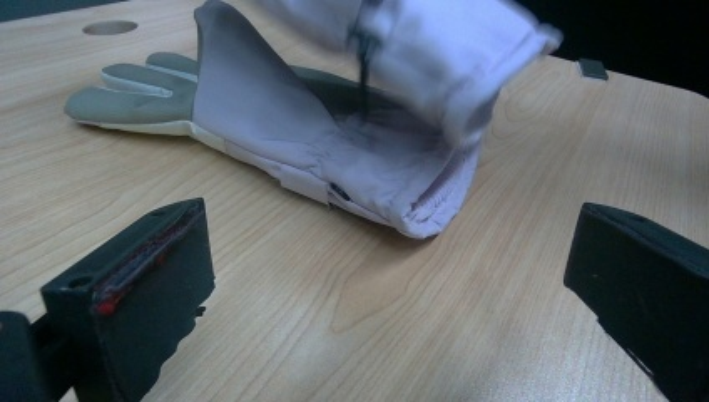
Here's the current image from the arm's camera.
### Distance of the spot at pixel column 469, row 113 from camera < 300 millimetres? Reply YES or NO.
YES

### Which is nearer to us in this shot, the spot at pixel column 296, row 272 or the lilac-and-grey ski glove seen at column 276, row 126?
spot at pixel column 296, row 272

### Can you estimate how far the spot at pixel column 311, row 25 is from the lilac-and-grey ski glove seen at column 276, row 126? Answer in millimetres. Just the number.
52

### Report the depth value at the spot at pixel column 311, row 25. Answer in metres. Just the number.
0.173

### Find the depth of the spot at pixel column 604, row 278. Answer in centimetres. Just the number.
7.9

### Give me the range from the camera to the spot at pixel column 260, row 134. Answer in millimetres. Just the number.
190

